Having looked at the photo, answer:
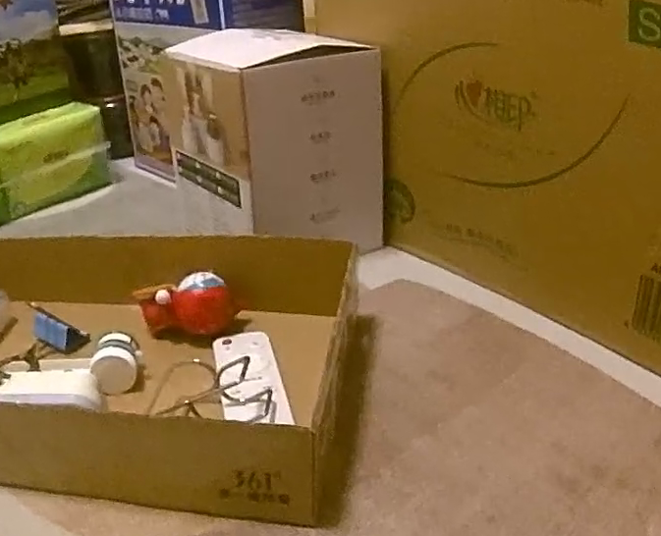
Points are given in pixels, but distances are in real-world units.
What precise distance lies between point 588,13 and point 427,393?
0.28 meters

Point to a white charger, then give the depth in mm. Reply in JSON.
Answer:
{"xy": [49, 388], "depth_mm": 364}

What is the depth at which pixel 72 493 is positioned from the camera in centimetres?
37.9

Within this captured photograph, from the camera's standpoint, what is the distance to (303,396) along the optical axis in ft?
1.52

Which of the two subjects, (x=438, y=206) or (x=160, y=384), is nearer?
(x=160, y=384)

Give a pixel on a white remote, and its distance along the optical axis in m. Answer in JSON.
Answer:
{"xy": [255, 378], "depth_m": 0.456}

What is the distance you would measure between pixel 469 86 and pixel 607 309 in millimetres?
189

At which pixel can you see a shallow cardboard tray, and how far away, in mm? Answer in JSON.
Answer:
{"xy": [79, 452], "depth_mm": 361}

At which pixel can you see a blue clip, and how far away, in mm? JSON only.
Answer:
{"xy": [58, 329], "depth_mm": 507}

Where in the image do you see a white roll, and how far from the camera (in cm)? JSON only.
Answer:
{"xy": [117, 358], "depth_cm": 45.6}

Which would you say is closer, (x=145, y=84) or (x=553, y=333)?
(x=553, y=333)

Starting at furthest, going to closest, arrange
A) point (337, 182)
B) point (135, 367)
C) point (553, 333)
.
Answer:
point (337, 182) > point (553, 333) > point (135, 367)

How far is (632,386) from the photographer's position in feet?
1.59

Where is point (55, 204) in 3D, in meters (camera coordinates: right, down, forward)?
(-0.297, -0.078, 0.773)

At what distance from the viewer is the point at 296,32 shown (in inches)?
25.10

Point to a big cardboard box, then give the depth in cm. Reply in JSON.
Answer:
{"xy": [570, 98], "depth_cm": 48.1}

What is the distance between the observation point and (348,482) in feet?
1.31

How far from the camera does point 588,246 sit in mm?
510

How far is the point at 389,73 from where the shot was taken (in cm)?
59.7

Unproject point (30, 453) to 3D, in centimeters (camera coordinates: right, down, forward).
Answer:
(-16.2, 9.8, 36.6)

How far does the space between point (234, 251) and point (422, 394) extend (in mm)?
171

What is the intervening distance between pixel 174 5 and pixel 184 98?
157mm

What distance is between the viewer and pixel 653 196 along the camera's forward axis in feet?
1.50
